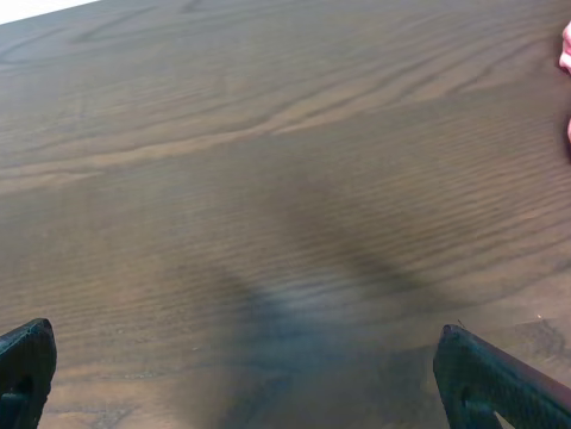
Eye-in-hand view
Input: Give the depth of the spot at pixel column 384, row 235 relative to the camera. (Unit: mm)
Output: 247 mm
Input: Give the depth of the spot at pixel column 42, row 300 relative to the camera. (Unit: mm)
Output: 233 mm
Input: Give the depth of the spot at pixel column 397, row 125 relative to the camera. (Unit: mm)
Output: 305 mm
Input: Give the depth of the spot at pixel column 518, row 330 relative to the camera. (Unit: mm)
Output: 208 mm
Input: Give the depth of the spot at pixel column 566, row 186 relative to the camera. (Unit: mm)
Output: 260 mm
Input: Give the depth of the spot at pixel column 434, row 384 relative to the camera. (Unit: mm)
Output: 194 mm
